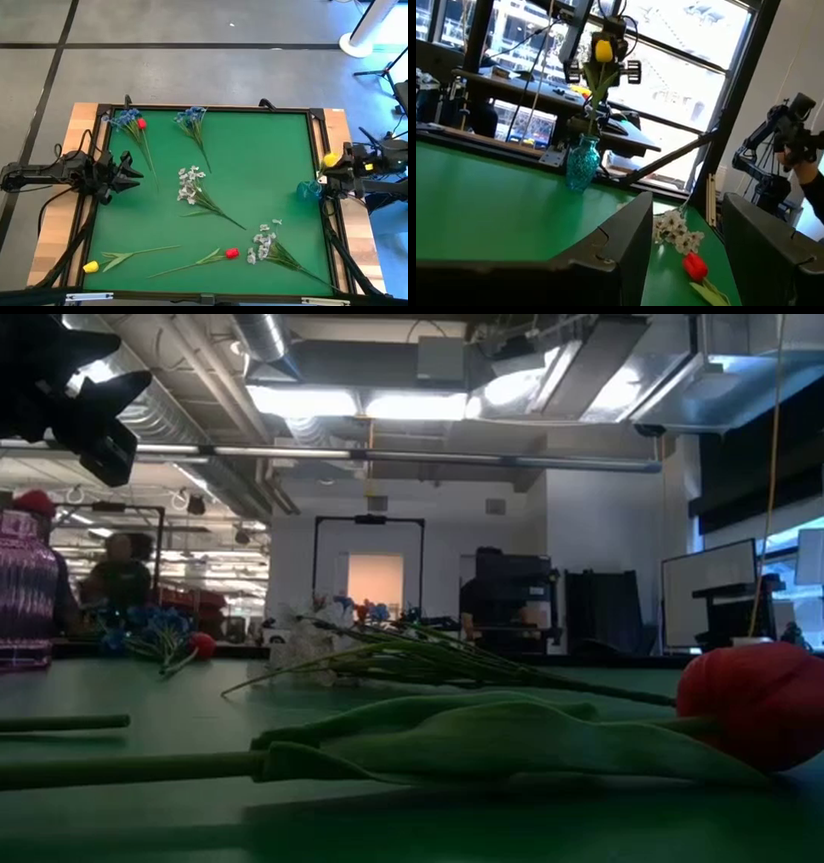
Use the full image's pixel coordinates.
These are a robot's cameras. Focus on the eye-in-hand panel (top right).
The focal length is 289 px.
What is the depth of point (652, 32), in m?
3.427
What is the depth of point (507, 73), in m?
1.216
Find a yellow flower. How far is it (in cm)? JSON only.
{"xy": [604, 51], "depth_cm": 63.5}
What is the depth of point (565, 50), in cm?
118.9
